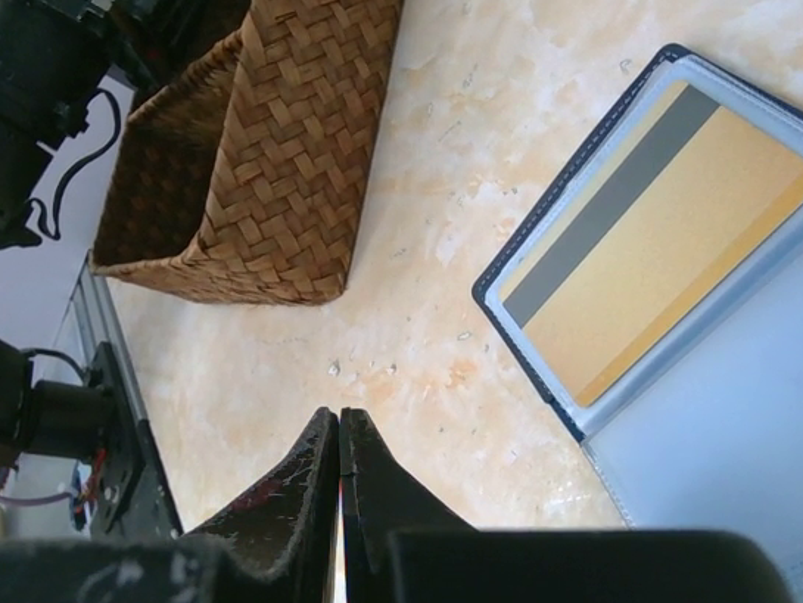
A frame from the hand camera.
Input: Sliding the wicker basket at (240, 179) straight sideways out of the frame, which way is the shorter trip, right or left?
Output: Left.
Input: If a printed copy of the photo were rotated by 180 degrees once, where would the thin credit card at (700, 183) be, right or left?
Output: Left.
